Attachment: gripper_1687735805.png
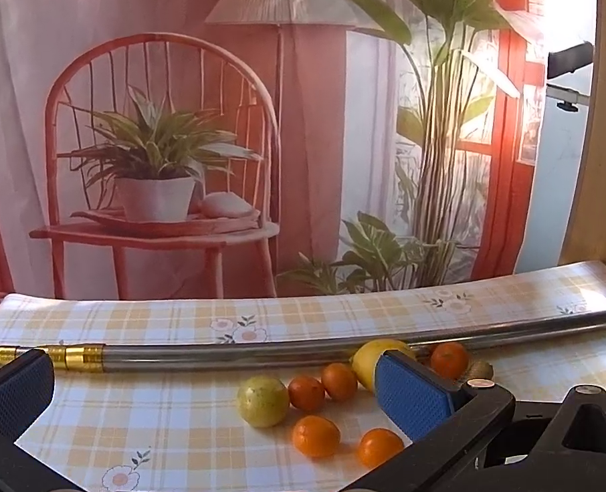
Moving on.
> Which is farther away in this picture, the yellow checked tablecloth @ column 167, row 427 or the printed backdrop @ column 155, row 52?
printed backdrop
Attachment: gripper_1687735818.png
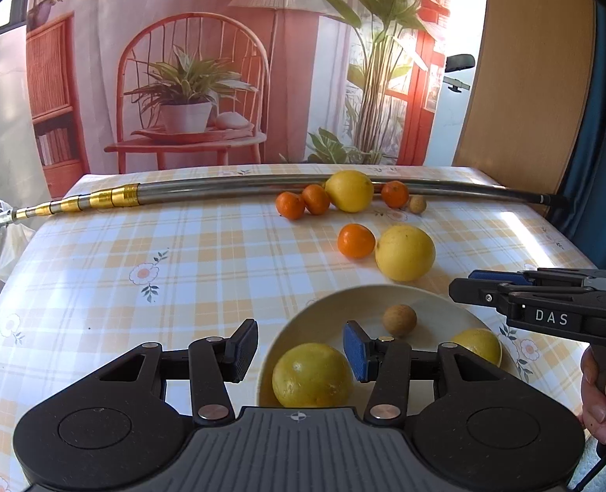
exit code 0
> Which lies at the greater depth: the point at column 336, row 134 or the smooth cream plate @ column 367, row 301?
point at column 336, row 134
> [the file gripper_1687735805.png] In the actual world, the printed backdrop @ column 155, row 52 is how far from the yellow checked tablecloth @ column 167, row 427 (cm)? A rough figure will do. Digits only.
58
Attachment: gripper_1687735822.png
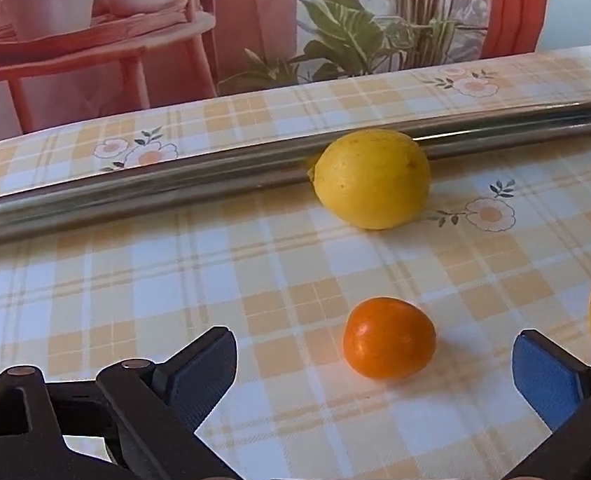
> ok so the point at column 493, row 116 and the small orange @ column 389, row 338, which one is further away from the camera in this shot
point at column 493, row 116
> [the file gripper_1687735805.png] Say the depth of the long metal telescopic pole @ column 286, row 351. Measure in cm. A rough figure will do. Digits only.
50
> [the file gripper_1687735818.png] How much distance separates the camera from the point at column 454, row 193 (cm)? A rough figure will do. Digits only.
45
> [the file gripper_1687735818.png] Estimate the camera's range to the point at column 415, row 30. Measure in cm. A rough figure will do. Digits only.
60
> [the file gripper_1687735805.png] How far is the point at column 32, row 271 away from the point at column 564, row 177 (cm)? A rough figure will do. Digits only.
130
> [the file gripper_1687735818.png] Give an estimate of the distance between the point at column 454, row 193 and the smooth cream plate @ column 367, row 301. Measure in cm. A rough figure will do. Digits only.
34
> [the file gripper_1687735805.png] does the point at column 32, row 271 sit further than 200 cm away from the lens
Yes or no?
no
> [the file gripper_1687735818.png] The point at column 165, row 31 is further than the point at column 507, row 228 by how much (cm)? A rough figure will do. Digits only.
11
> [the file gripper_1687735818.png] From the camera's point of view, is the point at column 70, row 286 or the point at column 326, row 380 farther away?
point at column 70, row 286
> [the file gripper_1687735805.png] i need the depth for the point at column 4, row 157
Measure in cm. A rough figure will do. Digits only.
78
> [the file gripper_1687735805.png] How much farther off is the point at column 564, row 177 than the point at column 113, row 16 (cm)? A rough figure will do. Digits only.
51
